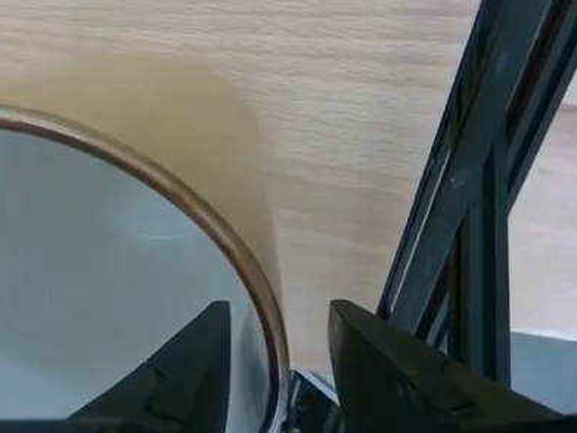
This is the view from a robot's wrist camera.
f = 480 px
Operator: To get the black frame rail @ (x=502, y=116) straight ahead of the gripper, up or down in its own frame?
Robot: up
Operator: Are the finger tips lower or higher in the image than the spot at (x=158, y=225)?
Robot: lower
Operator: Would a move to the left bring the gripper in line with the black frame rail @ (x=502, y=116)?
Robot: no
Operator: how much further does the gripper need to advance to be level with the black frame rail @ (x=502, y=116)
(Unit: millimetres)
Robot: roughly 50 millimetres
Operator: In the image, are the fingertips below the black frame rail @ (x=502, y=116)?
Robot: yes
